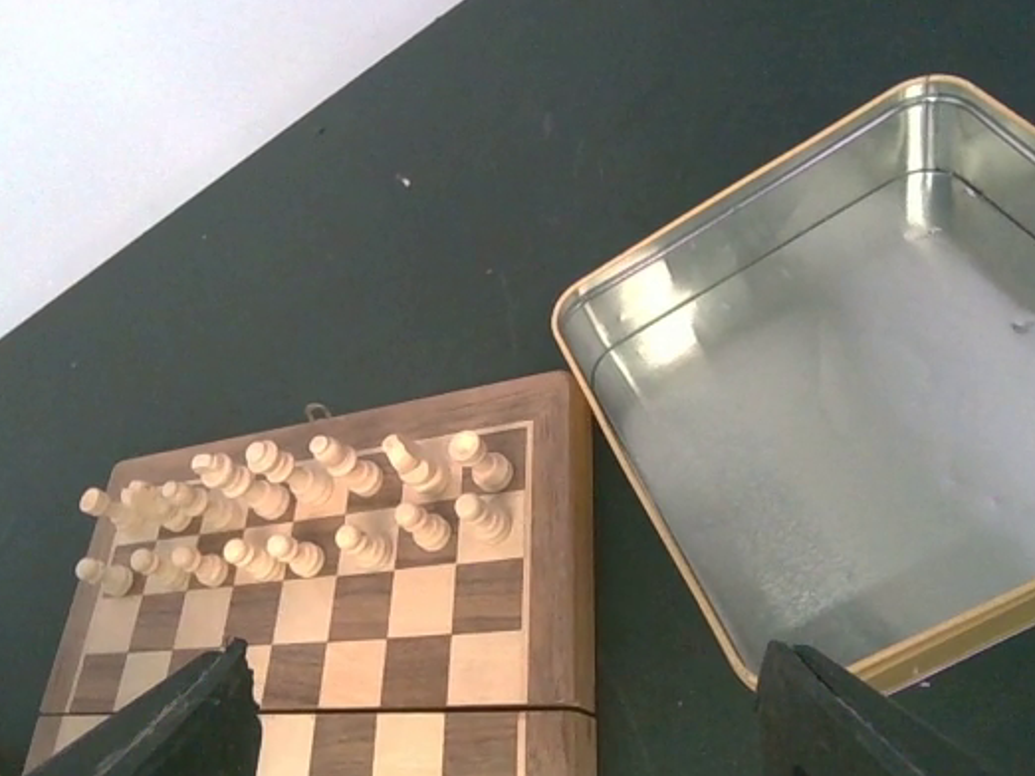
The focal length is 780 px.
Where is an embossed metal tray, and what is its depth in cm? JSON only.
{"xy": [851, 376], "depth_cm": 31.4}
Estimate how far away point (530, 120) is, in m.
0.47
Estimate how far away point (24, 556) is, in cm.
49.8
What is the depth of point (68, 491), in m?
0.51
